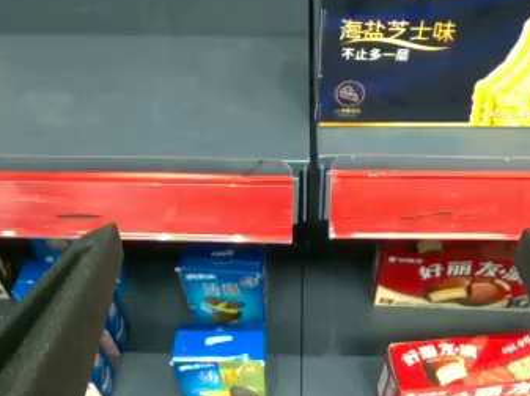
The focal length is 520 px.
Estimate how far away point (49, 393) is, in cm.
8.5
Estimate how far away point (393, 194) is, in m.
0.26
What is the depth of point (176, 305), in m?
0.63
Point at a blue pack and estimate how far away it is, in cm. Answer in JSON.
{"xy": [222, 269], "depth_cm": 54.5}
